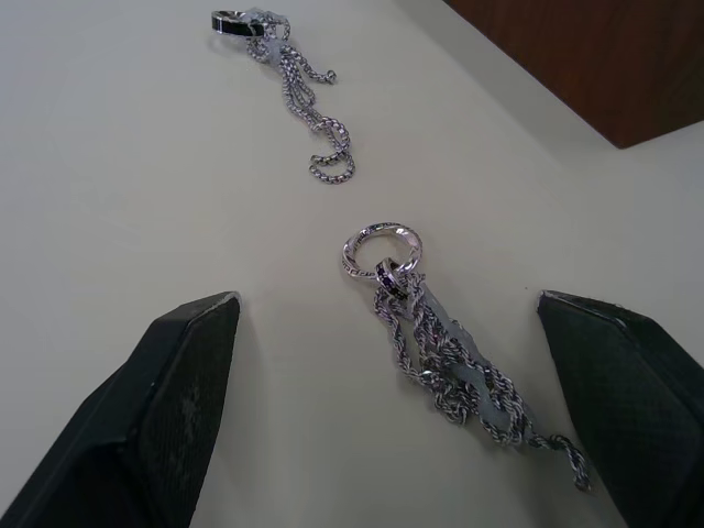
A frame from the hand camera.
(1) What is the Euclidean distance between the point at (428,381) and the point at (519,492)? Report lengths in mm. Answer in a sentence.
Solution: I get 26 mm.
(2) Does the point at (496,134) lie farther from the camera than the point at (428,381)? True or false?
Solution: True.
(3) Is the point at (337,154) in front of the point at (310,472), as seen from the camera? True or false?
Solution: False.
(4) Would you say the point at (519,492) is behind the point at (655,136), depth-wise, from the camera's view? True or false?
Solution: False.
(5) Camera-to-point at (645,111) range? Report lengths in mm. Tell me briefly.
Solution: 129 mm from the camera.
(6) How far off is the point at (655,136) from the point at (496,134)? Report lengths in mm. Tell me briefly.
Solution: Close to 50 mm.
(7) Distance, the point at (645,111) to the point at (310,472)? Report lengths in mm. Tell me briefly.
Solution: About 137 mm.
